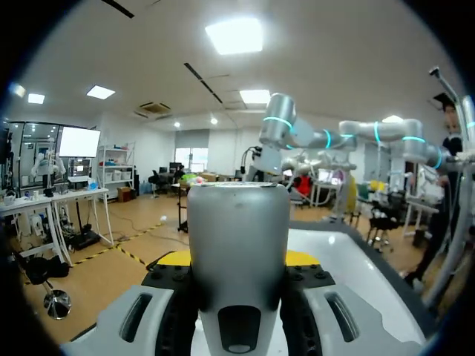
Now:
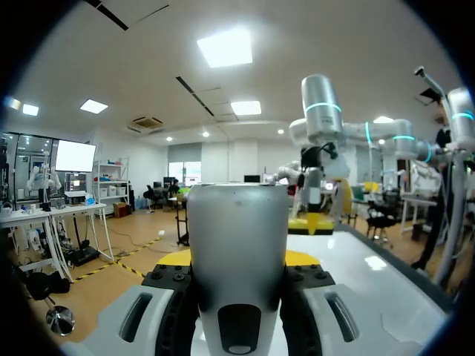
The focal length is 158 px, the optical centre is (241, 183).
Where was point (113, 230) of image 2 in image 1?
[115, 214]
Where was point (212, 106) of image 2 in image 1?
[221, 93]
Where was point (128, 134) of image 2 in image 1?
[135, 119]
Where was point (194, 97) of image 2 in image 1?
[203, 84]
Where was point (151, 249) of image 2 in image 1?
[151, 234]
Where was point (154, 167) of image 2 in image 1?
[160, 153]
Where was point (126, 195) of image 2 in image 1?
[131, 179]
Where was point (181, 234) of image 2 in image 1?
[182, 221]
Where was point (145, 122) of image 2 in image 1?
[152, 107]
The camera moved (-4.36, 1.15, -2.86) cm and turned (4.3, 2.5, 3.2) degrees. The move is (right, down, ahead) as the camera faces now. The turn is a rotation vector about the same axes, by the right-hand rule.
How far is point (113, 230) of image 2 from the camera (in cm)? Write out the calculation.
Same point in image 1: (115, 214)
Lens distortion: too large to triangulate
Depth by eye ≈ 228.2 cm
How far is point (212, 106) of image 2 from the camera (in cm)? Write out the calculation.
Same point in image 1: (221, 93)
Lens distortion: too large to triangulate
Depth by eye ≈ 307.1 cm
